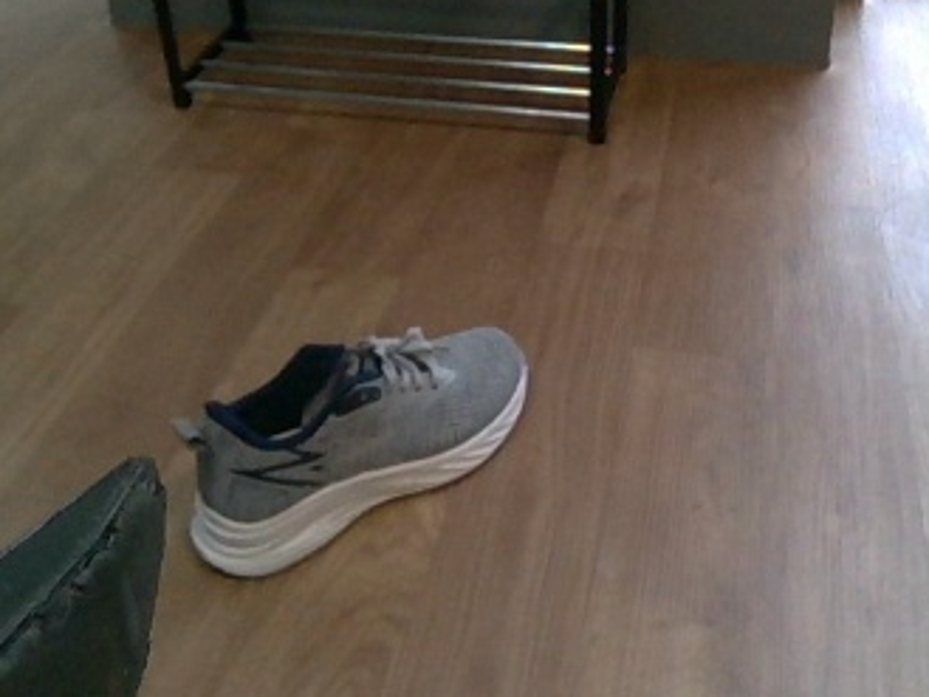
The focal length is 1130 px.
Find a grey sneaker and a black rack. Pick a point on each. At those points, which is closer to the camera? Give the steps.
Grey sneaker: pixel (379, 419), depth ~ 71.7 cm
Black rack: pixel (379, 71), depth ~ 138.9 cm
Depths: 71.7 < 138.9
Closer: grey sneaker
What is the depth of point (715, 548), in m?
0.74
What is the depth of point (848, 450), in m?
0.81
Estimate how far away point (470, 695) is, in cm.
65.5
